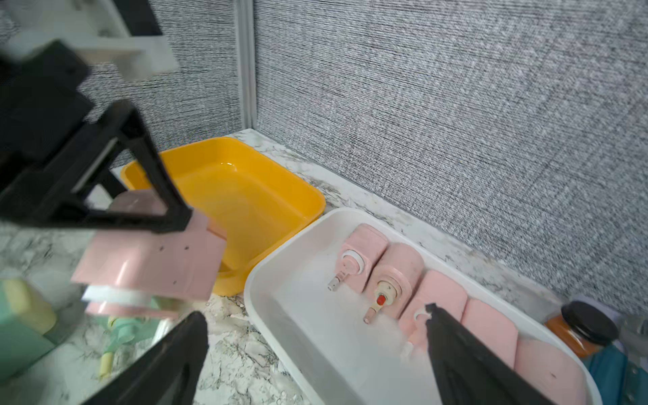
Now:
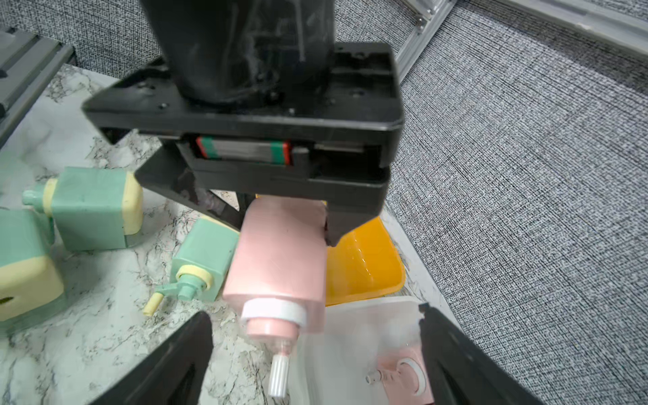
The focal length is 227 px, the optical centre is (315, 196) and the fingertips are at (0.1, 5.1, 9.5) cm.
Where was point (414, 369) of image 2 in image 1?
[351, 255]
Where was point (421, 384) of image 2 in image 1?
[359, 260]
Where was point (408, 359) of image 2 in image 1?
[346, 251]
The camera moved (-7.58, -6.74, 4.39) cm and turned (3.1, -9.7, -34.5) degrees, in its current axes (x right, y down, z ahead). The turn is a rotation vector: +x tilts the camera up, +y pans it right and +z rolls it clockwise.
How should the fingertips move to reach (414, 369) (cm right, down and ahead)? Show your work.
Same point in image 1: (351, 255)
Lens distortion: small, but non-square pixels can throw off triangulation
Estimated depth ≈ 27.4 cm
Right of the camera ≈ 12.0 cm
Down from the camera ≈ 19.5 cm
Offset = (right, down, depth) - fingertips = (12.0, 19.5, 27.4) - (0.1, 5.1, 9.5) = (11.9, 14.4, 17.9) cm
Is that point where the fingertips would close? no
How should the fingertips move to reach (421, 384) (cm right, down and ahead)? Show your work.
Same point in image 1: (359, 260)
Lens distortion: small, but non-square pixels can throw off triangulation
Estimated depth ≈ 26.7 cm
Right of the camera ≈ 12.5 cm
Down from the camera ≈ 20.6 cm
Offset = (right, down, depth) - fingertips = (12.5, 20.6, 26.7) - (0.1, 5.1, 9.5) = (12.4, 15.5, 17.2) cm
Is that point where the fingertips would close? no
